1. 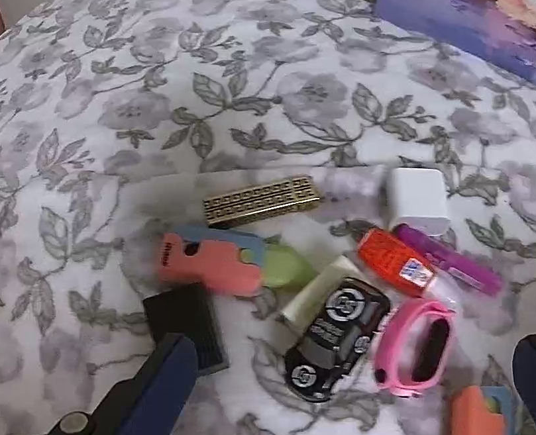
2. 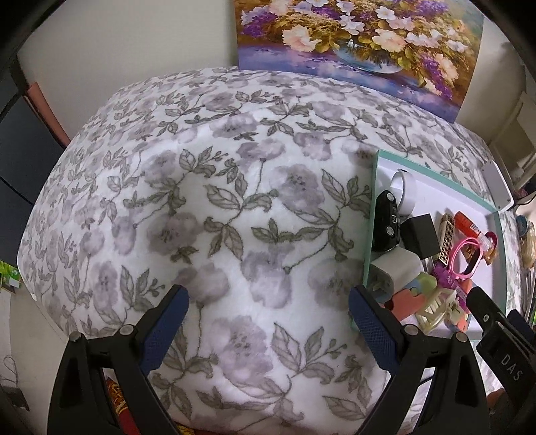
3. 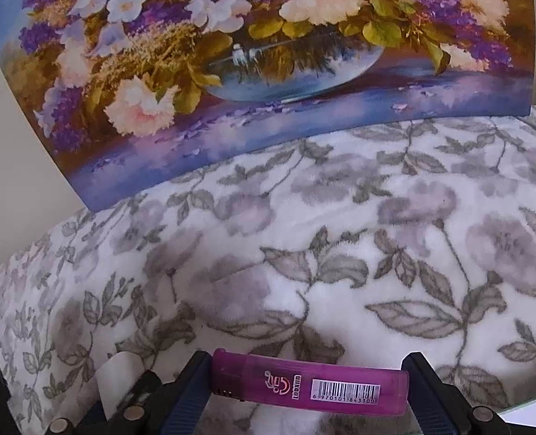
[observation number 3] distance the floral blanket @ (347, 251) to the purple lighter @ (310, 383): 11.7 centimeters.
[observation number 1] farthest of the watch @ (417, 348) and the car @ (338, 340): The watch.
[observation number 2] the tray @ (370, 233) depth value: 19.5 centimeters.
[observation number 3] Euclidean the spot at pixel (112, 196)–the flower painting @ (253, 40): 25.0 centimeters.
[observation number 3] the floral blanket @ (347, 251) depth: 19.2 centimeters.
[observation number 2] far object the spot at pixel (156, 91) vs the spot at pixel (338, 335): The spot at pixel (156, 91).
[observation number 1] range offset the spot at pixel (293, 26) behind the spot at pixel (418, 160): 10.6 centimeters.
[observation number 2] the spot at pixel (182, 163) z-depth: 27.9 centimeters.
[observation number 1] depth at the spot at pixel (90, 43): 43.7 centimeters.
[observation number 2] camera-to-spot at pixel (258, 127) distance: 30.1 centimeters.
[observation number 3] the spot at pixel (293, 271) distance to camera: 19.2 centimeters.
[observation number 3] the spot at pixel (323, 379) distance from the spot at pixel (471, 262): 14.2 centimeters.
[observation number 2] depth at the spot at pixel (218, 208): 24.5 centimeters.
